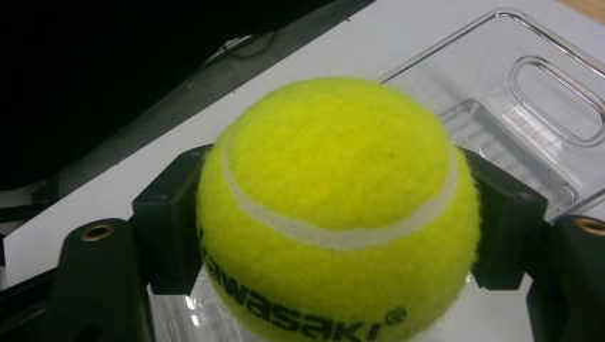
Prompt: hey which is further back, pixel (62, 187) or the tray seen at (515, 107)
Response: pixel (62, 187)

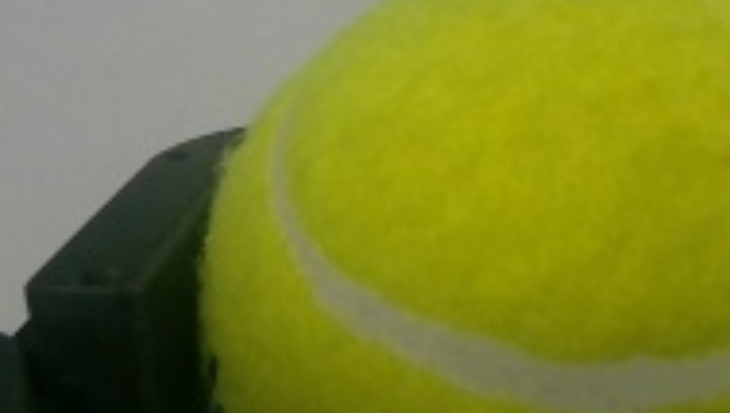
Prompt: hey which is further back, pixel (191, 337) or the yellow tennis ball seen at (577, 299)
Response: pixel (191, 337)

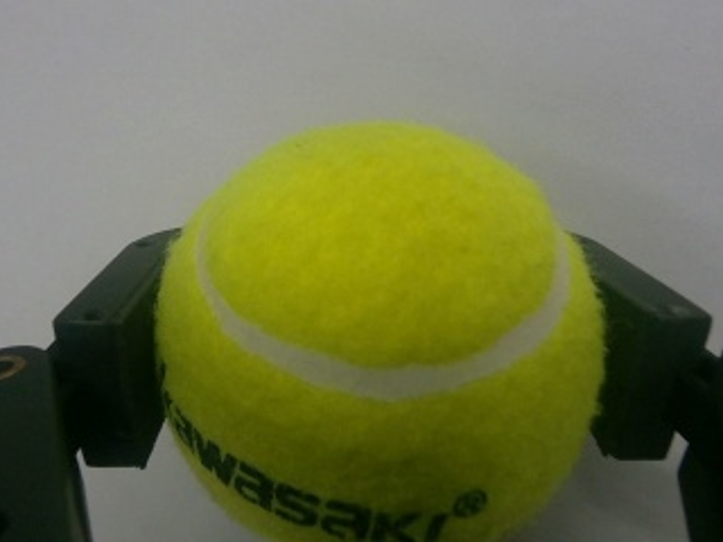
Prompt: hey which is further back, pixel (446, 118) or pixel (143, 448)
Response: pixel (446, 118)

